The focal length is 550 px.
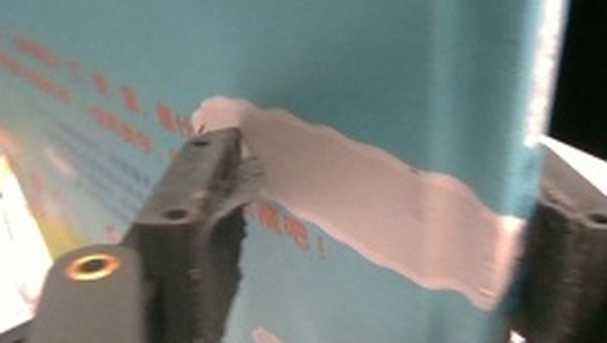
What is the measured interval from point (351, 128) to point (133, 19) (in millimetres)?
61

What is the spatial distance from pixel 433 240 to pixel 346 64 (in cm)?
3.4

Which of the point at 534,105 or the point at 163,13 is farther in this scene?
the point at 163,13

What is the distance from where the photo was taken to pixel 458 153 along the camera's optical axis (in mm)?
86

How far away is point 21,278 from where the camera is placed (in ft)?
1.212

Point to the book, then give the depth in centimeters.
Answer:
(366,128), 9.6 centimeters

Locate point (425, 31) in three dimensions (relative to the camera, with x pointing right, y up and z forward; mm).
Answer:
(18, 20, 79)

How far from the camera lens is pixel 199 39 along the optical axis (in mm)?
101

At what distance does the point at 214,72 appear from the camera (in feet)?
0.335

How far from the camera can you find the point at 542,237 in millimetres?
80

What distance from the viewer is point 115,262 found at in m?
0.072

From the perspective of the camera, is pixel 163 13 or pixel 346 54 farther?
pixel 163 13

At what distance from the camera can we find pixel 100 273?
0.071 meters

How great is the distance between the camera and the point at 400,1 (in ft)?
0.261

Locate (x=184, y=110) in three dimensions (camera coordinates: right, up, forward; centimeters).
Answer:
(-2.7, 1.4, 12.6)

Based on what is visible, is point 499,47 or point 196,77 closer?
point 499,47

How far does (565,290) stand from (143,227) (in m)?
0.058

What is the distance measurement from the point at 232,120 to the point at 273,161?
1.3 centimetres
